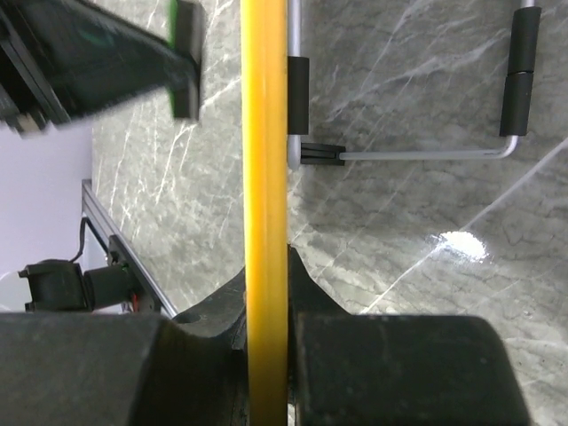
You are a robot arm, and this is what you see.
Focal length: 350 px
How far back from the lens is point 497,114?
Depth: 0.165 m.
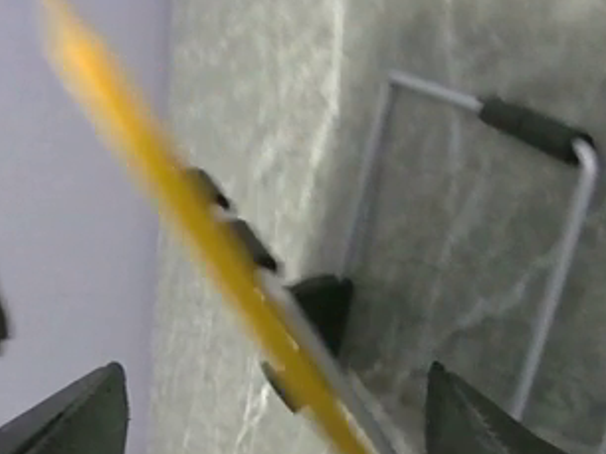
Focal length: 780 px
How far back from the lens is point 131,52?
Depth: 0.872 m.
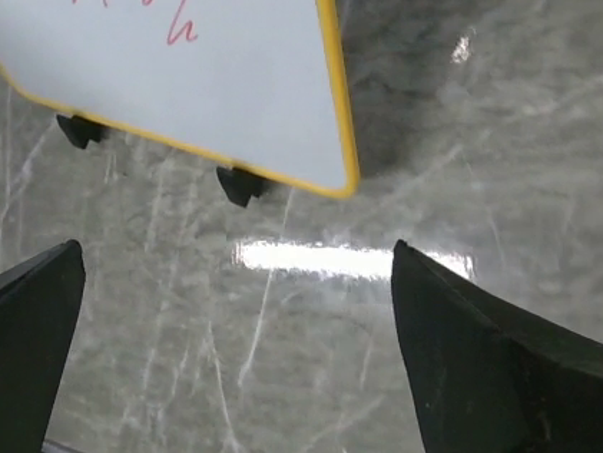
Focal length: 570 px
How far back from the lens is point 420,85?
Depth: 0.297 m.
